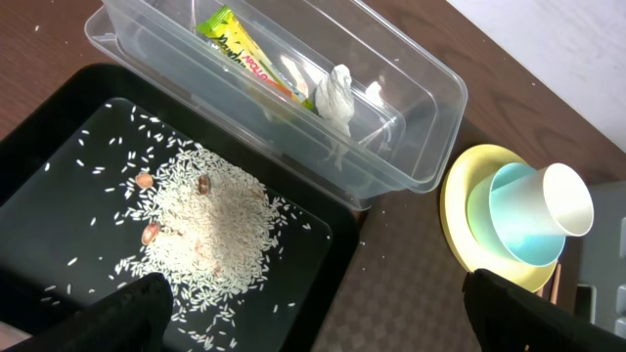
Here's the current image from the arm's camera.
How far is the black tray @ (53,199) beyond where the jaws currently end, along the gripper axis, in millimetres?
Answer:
145 millimetres from the fingertips.
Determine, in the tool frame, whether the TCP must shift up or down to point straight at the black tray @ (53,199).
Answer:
Go down.
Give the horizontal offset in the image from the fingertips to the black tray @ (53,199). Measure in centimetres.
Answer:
That's 20.8 centimetres to the left.
